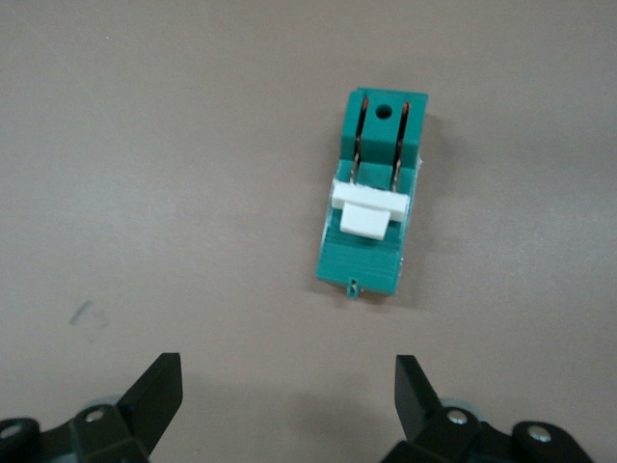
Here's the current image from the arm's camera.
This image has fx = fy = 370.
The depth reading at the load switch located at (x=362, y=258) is 19.8 cm.
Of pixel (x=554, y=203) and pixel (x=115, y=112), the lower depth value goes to pixel (x=554, y=203).
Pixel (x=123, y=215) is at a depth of 26.2 cm.
